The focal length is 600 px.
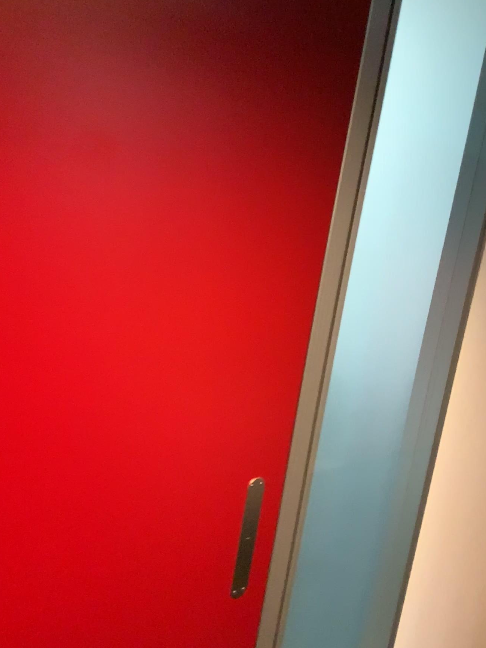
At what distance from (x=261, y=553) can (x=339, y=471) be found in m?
0.34

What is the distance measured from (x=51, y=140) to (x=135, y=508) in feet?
1.78

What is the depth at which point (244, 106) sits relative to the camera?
0.85m

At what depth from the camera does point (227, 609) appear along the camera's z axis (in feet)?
3.66

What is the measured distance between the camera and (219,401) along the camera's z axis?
96cm

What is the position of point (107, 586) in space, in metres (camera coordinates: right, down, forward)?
(-0.21, 0.40, 0.91)

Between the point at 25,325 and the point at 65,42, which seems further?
the point at 25,325

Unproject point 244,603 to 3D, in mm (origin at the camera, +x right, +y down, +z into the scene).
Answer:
(3, 527, 1140)

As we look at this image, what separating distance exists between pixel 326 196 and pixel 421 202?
0.45 m

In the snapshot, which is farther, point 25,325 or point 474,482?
point 474,482

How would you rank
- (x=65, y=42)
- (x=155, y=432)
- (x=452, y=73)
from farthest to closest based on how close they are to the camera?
(x=452, y=73), (x=155, y=432), (x=65, y=42)

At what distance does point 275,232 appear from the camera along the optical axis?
95 cm

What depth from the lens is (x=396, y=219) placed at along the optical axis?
1.32m

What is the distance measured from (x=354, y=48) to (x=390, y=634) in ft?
4.61

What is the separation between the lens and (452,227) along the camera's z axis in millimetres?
1398

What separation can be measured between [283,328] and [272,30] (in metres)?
0.46

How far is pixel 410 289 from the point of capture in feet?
4.66

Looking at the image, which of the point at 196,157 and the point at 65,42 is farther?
the point at 196,157

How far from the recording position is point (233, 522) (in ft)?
3.48

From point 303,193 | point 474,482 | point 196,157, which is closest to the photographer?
point 196,157

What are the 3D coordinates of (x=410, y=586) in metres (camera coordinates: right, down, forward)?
(0.43, 0.67, 1.55)

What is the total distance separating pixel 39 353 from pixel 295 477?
1.90 ft

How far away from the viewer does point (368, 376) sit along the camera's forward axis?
4.52 ft
